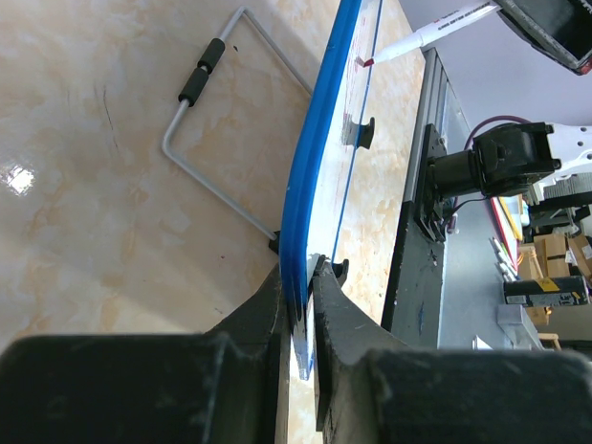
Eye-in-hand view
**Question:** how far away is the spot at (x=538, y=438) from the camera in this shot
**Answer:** 0.029 metres

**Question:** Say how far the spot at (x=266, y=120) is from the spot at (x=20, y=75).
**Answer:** 0.163 metres

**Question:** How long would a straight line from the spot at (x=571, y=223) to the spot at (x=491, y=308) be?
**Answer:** 4.135 metres

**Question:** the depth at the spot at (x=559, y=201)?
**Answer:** 4.033 metres

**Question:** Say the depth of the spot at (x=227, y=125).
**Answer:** 0.258 metres

